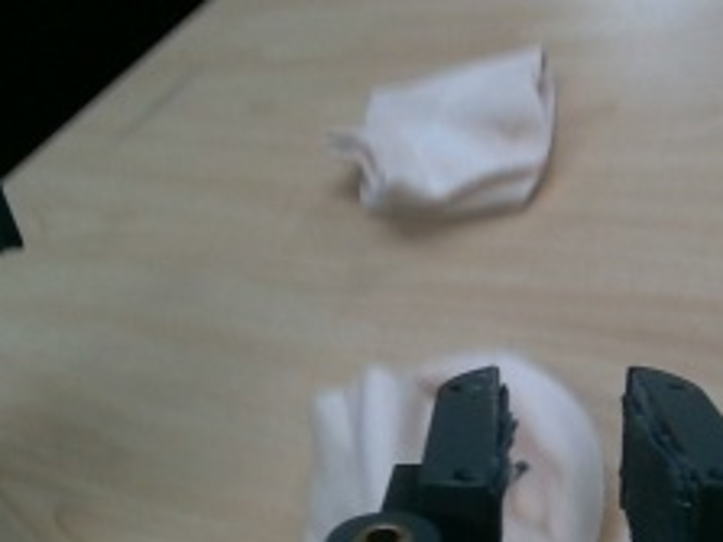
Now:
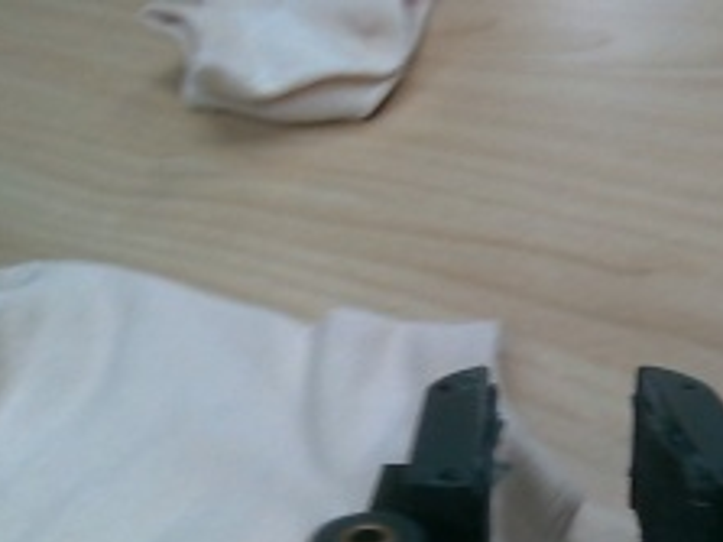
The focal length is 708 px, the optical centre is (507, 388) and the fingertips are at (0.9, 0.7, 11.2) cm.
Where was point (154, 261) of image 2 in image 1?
[369, 346]
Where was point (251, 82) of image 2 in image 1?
[428, 190]
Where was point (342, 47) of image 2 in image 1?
[494, 147]
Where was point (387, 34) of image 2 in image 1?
[530, 130]
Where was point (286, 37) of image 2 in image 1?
[447, 146]
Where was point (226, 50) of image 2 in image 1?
[401, 165]
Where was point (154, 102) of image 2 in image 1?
[336, 211]
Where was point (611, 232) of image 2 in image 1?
out of view
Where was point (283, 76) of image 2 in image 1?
[452, 180]
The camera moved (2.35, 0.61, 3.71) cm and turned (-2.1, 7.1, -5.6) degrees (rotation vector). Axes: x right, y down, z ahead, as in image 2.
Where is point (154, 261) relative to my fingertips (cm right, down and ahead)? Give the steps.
In image 1: (369, 346)
Lens distortion: small
Without the rotation = (369, 346) rotated by (2.1, -7.1, 5.6) degrees = (281, 300)
Shift in x = 281 − 154 = 127 px
Pixels from centre = 281 − 507 = -226 px
Depth = (focal length × move right − pixels from centre × move ahead) ÷ shift = (708 × 2.35 − (-226) × 3.71) ÷ 127 = (1663.8 − (-838.46)) ÷ 127 = 2502.26 ÷ 127 = 19.7 cm
Right of the camera = (x − centre x) × depth ÷ focal length = (154 − 507) × 19.7 ÷ 708 = -9.8 cm
Down from the camera = (y − centre y) × depth ÷ focal length = (261 − 388) × 19.7 ÷ 708 = -3.5 cm
Offset = (right, down, depth) − fingertips = (-9.8, -3.5, 19.7) − (0.9, 0.7, 11.2) = (-10.7, -4.2, 8.5) cm
Would the fingertips close on that exact spot? no
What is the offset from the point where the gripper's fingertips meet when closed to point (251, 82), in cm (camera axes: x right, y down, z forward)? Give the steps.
In image 1: (428, 190)
Lens distortion: small
Without the rotation = (428, 190) rotated by (2.1, -7.1, 5.6) degrees = (358, 146)
Shift in x = 358 − 251 = 107 px
Pixels from centre = 358 − 507 = -149 px
Depth = (focal length × move right − pixels from centre × move ahead) ÷ shift = (708 × 2.35 − (-149) × 3.71) ÷ 107 = (1663.8 − (-552.79)) ÷ 107 = 2216.59 ÷ 107 = 20.7 cm
Right of the camera = (x − centre x) × depth ÷ focal length = (251 − 507) × 20.7 ÷ 708 = -7.5 cm
Down from the camera = (y − centre y) × depth ÷ focal length = (82 − 388) × 20.7 ÷ 708 = -8.9 cm
Offset = (right, down, depth) − fingertips = (-7.5, -8.9, 20.7) − (0.9, 0.7, 11.2) = (-8.4, -9.6, 9.5) cm
Would the fingertips close on that exact spot? no
